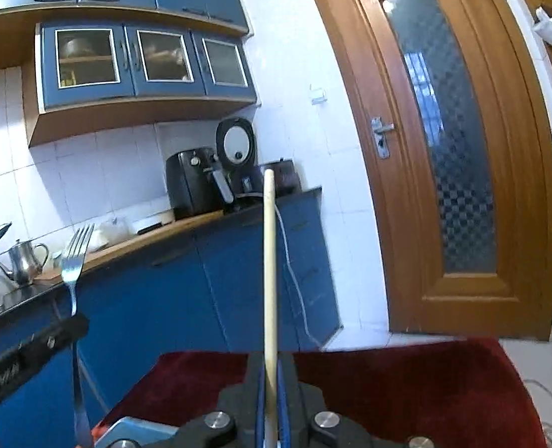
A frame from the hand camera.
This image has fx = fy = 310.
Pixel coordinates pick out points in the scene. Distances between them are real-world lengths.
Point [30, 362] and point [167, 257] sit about 76cm from each other.
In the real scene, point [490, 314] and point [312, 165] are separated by 111cm, point to point.
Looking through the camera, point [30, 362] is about 11cm away.
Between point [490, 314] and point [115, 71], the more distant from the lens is point [490, 314].
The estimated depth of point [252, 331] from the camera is 108cm.
